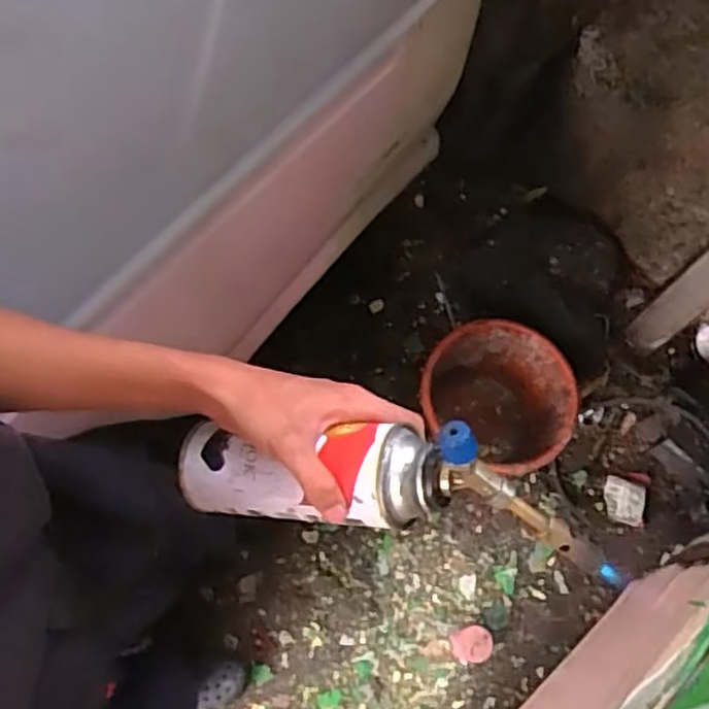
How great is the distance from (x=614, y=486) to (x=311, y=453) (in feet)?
3.787

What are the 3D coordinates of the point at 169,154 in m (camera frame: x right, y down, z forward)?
(-0.167, -0.181, 0.666)

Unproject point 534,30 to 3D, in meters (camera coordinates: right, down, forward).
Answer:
(0.269, -0.484, 1.100)

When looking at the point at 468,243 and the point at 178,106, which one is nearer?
the point at 178,106

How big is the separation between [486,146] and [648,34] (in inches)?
14.91

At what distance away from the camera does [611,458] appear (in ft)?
4.779

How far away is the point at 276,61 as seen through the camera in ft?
2.254

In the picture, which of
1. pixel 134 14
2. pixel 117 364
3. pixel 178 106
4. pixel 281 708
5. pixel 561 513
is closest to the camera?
pixel 117 364

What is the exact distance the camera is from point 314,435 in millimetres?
459

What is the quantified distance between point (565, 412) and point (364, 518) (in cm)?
94.0

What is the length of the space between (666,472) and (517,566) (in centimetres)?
34.7

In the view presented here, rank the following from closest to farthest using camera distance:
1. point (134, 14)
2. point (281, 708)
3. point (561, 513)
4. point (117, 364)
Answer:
point (117, 364)
point (134, 14)
point (281, 708)
point (561, 513)

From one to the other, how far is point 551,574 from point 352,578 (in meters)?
0.374

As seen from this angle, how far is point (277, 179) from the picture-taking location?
810 mm

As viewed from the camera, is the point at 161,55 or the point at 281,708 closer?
the point at 161,55

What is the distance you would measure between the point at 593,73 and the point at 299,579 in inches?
40.28

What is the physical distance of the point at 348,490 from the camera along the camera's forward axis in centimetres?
44.8

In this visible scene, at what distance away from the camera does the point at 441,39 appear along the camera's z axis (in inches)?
34.39

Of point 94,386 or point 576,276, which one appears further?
point 576,276

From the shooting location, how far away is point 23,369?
462mm

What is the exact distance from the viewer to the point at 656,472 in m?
1.442

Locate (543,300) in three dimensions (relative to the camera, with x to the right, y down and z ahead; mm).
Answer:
(371, -106, 1443)

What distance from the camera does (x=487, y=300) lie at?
1486mm
